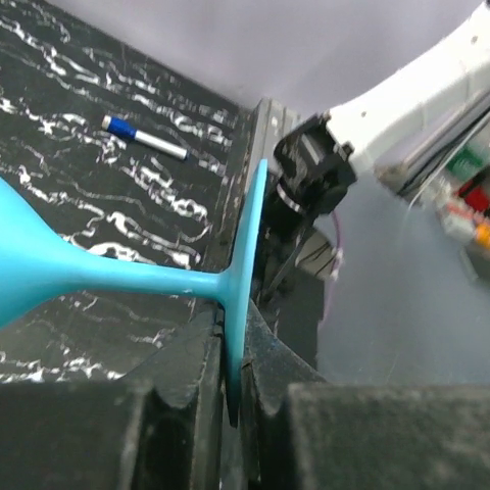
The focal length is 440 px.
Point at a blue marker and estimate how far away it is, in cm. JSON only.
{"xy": [113, 125], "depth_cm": 52.5}
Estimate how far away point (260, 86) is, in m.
0.74
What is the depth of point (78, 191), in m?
0.46
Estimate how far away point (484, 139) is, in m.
0.76
